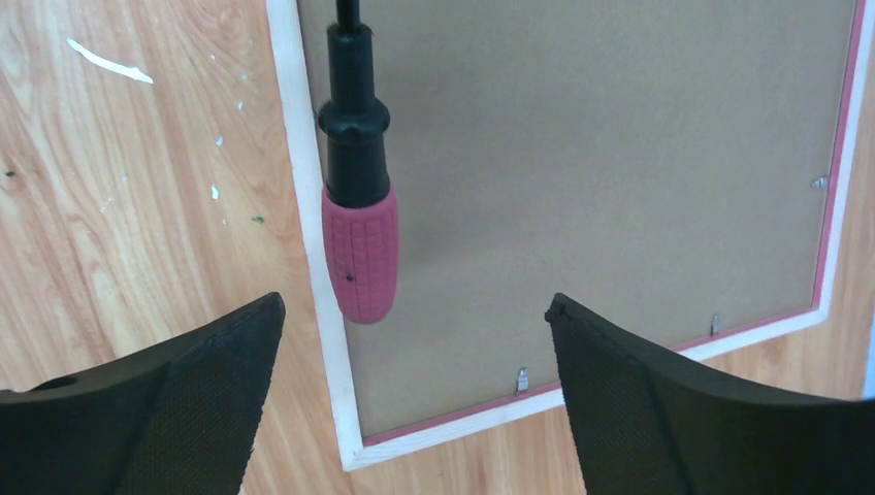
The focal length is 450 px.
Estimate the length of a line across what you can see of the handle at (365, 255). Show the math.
Real size ~ 2.1 cm
Edges: (327, 258), (399, 253)
Size in pixels = sqrt((399 - 327)**2 + (258 - 253)**2) = 72 px
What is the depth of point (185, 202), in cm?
22.4
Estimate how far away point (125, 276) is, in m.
0.223
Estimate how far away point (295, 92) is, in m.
0.217
